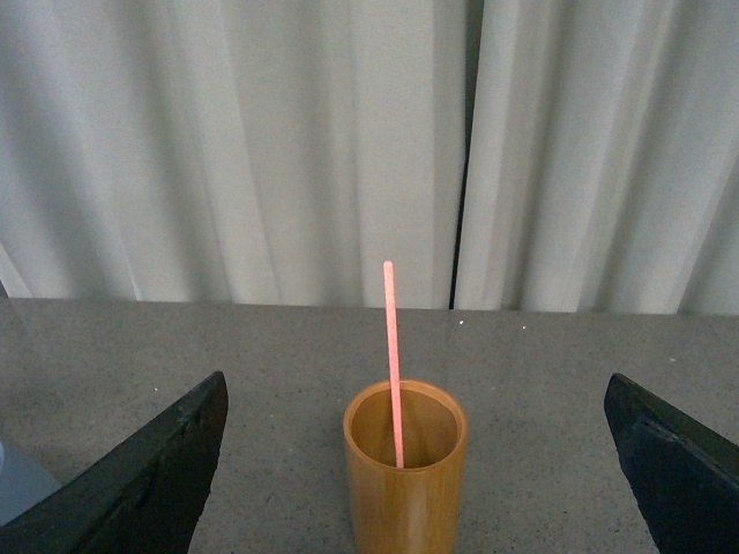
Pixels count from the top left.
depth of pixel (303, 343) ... 0.59 m
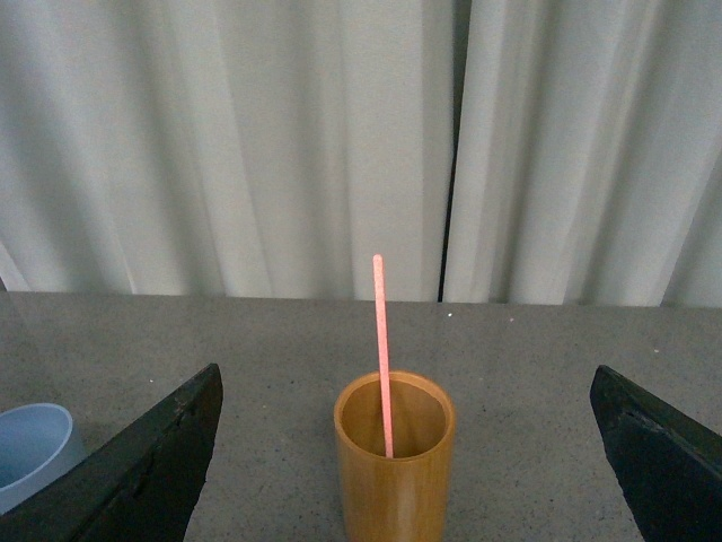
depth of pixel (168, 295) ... 0.68 m
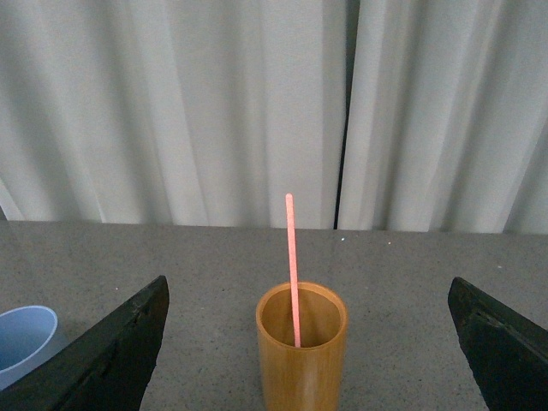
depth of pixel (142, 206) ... 0.68 m
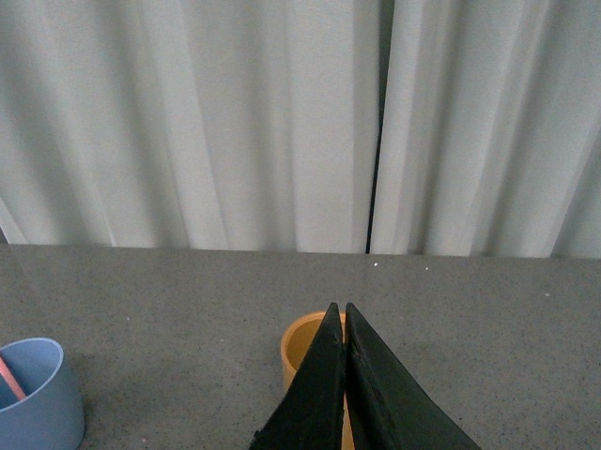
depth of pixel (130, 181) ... 0.62 m
